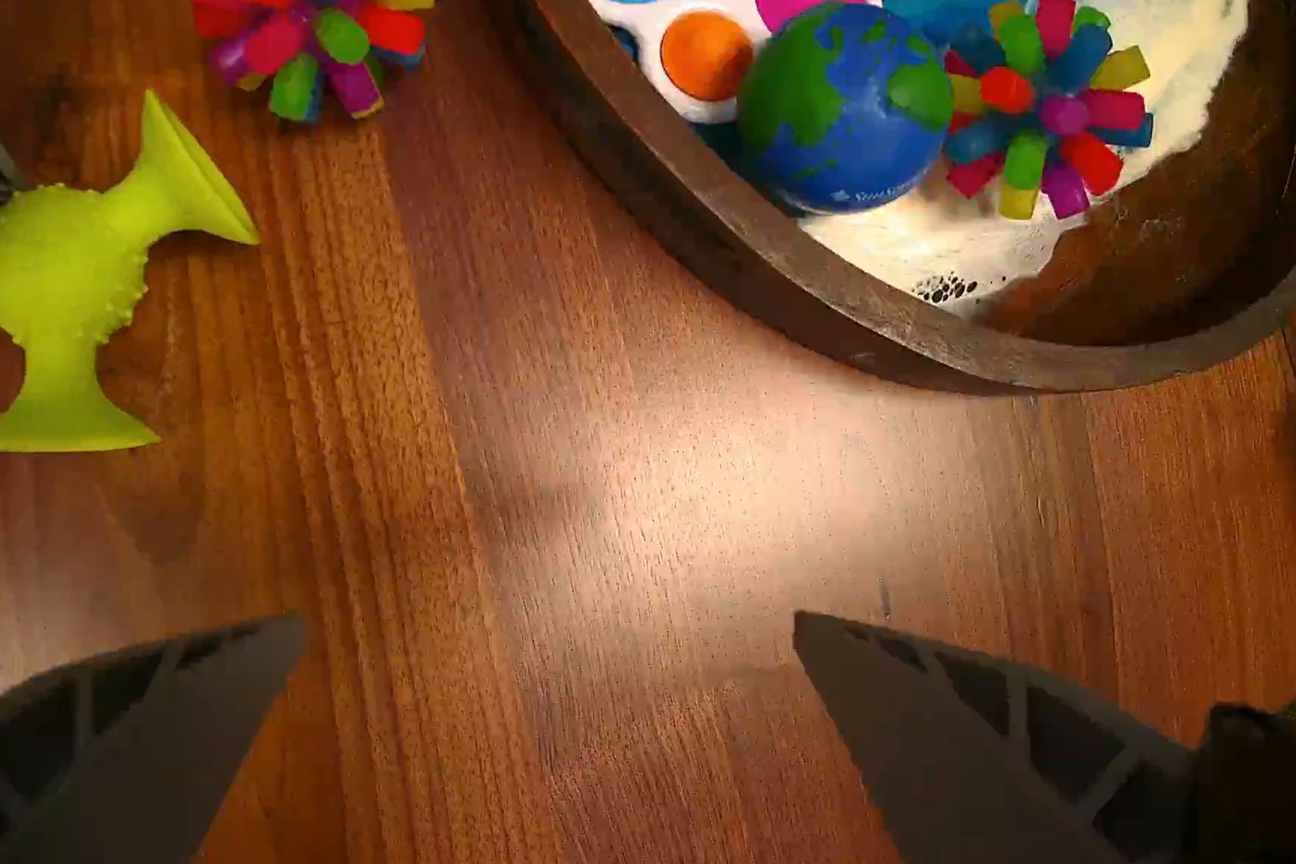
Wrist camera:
### Discarding the one that sits lower in the picture, which of the blue-green globe ball or the lime-green suction-cup toy is kept? Format: JSON
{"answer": "the blue-green globe ball"}

### Always grabbing the rightmost remaining item in view, which of the lime-green suction-cup toy or the blue-green globe ball gets picked second? Format: JSON
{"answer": "the lime-green suction-cup toy"}

### If this photo were flipped top-to-bottom, on which side would the lime-green suction-cup toy appear, left or right? Format: JSON
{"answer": "left"}

### Does a band rising from the image's bottom edge touch the blue-green globe ball before it touches the lime-green suction-cup toy? Format: JSON
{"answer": "no"}

### Would the horizontal pixel coordinate of the centre be smaller than that of the blue-green globe ball? Format: JSON
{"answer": "yes"}

